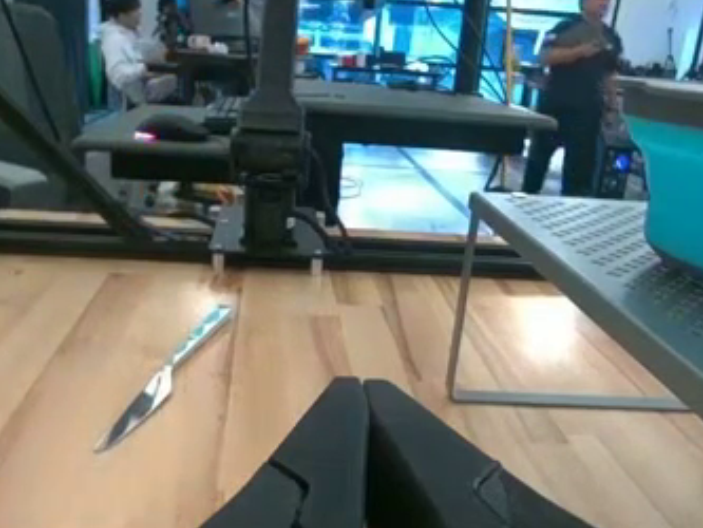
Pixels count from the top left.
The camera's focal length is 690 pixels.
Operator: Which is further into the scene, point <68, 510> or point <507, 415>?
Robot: point <507, 415>
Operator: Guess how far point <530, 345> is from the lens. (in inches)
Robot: about 24.4 inches
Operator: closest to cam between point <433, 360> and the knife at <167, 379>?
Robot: the knife at <167, 379>
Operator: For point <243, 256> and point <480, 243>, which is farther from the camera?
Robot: point <480, 243>
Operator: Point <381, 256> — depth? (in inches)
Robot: about 30.7 inches
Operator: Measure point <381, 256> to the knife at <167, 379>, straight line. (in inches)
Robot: about 13.4 inches
